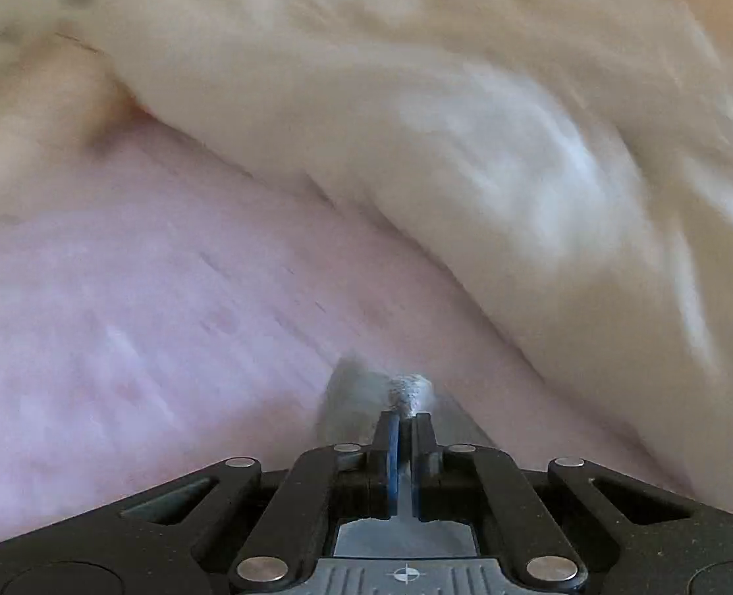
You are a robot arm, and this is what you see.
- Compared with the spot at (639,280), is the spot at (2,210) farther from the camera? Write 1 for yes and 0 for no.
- 1
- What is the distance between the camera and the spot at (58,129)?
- 556 millimetres.
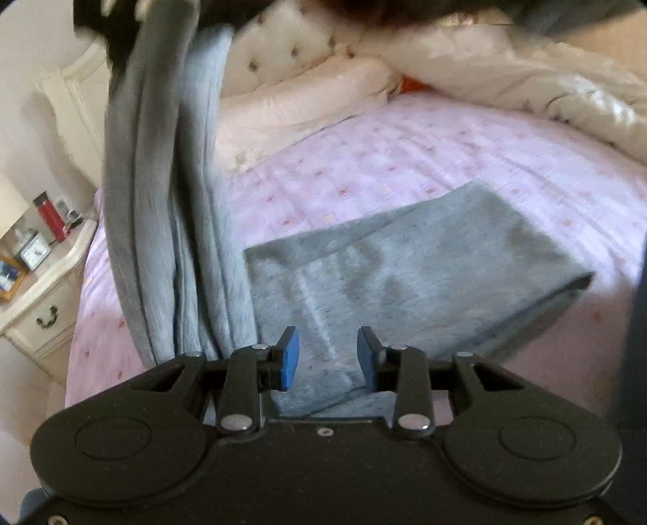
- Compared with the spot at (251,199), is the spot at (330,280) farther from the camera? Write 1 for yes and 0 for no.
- 0
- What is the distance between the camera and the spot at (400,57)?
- 630 millimetres.
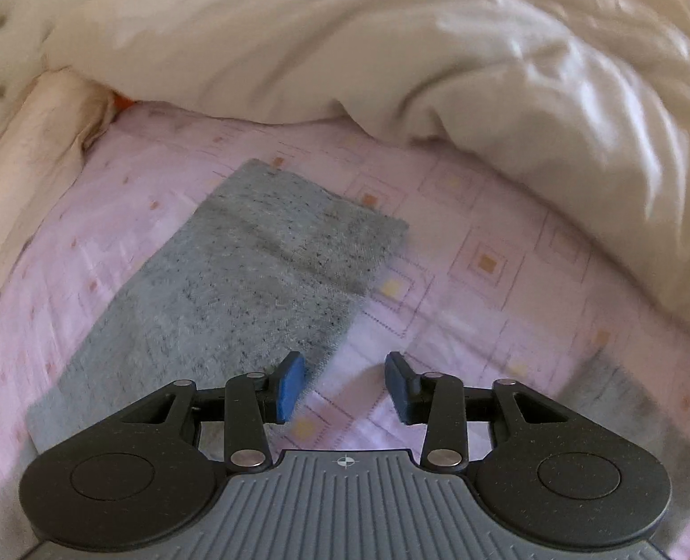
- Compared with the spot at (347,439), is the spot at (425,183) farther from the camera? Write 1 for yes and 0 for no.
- 1
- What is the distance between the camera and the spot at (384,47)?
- 178 millimetres.
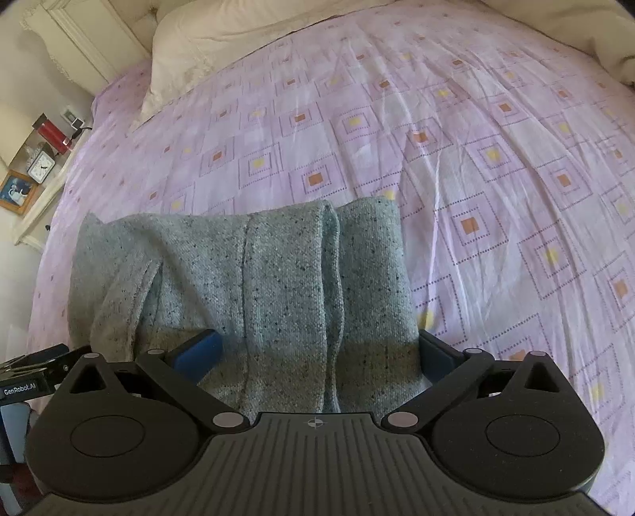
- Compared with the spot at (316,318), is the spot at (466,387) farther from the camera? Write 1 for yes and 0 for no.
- 0
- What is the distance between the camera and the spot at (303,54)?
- 317 millimetres.
